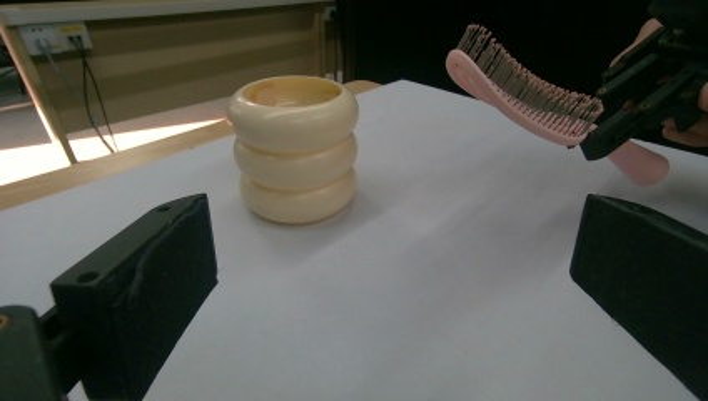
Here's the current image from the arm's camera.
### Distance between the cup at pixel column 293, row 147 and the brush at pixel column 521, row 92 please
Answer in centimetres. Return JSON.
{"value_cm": 16.5}

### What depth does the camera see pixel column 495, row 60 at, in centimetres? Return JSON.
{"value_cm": 24.7}

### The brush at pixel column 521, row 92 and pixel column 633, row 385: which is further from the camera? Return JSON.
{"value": "brush at pixel column 521, row 92"}

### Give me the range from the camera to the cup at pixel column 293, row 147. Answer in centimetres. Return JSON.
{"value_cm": 26.0}

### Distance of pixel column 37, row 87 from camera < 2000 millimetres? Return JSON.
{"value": true}

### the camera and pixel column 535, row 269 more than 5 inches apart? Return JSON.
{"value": true}

